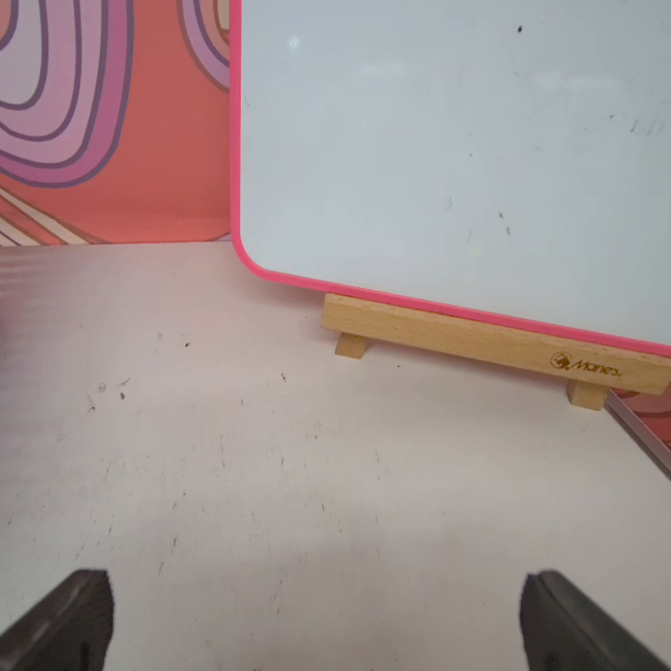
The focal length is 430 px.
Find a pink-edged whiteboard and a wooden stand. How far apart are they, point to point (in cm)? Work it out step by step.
Pink-edged whiteboard: at (526, 139), depth ~ 20.5 cm
Wooden stand: at (495, 345), depth ~ 25.3 cm
Gap across the image ~ 9.2 cm
Depth gap = 25.3 - 20.5 = 4.8 cm
Straight-line distance = sqrt(gap across the image**2 + depth gap**2) = sqrt(9.2**2 + 4.8**2) = 10.4 cm
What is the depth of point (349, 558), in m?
0.19
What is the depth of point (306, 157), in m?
0.23
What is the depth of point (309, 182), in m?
0.23
